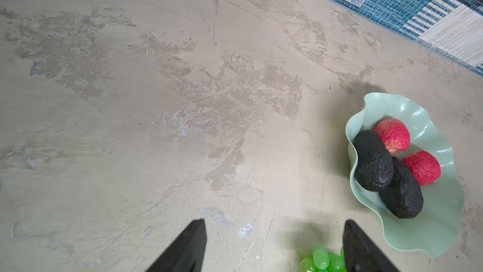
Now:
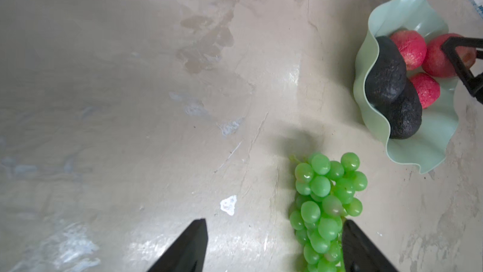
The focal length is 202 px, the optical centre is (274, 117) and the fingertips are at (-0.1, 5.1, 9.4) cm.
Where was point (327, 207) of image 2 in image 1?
out of view
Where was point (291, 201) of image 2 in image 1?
out of view
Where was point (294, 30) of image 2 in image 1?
[291, 139]
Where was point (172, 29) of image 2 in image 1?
[202, 161]
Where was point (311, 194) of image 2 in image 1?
out of view
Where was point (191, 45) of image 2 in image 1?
[214, 170]
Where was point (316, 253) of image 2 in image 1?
out of view
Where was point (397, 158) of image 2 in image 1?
[400, 243]
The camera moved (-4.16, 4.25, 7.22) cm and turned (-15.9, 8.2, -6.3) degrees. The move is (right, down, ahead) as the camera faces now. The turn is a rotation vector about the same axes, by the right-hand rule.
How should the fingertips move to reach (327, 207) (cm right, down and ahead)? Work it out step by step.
In image 1: out of view, so can't triangulate
Depth ≈ 19.2 cm
Right of the camera ≈ 5.1 cm
Down from the camera ≈ 8.0 cm
From the fingertips = (right, down, depth) − fingertips = (5.1, 8.0, 19.2) − (-0.1, 5.1, 9.4) = (5.2, 2.9, 9.8) cm
If I closed now, would that point be between the fingertips? no
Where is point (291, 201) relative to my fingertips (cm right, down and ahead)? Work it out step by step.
In image 1: out of view, so can't triangulate
Depth ≈ 23.2 cm
Right of the camera ≈ 2.0 cm
Down from the camera ≈ 9.0 cm
From the fingertips = (right, down, depth) − fingertips = (2.0, 9.0, 23.2) − (-0.1, 5.1, 9.4) = (2.1, 3.9, 13.8) cm
If I closed now, would that point be between the fingertips? no
